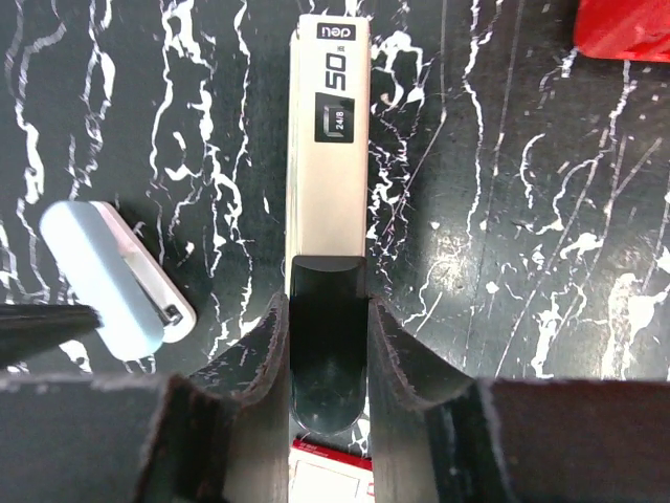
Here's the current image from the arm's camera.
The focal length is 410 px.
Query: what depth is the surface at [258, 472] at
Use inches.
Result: About 2.6 inches.
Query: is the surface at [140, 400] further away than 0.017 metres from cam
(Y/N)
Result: Y.
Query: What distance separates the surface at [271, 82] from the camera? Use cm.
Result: About 24.2 centimetres.
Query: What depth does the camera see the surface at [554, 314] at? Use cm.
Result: About 23.3 centimetres.
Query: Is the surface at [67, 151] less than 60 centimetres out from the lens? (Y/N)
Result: Y.
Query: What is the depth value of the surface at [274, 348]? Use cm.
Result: About 9.5 centimetres.
